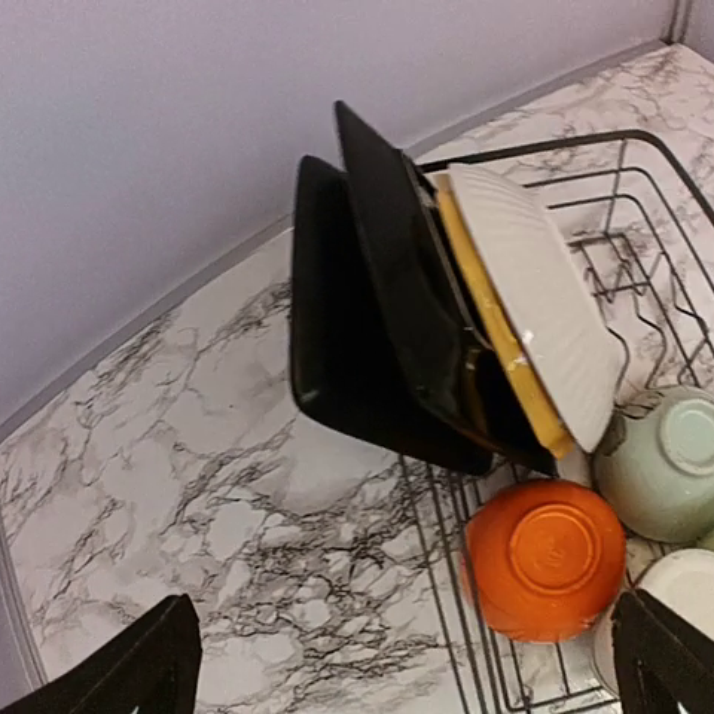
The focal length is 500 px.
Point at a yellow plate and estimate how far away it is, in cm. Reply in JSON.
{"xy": [545, 420], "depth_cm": 24.8}
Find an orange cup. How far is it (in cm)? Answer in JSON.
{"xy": [545, 542], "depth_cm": 27.6}
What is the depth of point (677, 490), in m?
0.278
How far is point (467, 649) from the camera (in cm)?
31.8
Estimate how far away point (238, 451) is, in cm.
41.1
